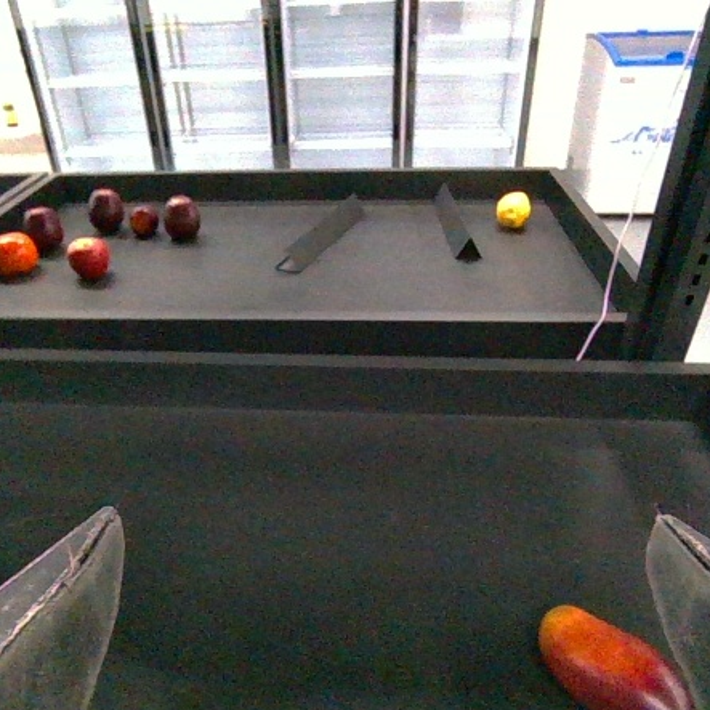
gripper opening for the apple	2.8 inches
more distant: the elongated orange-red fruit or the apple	the apple
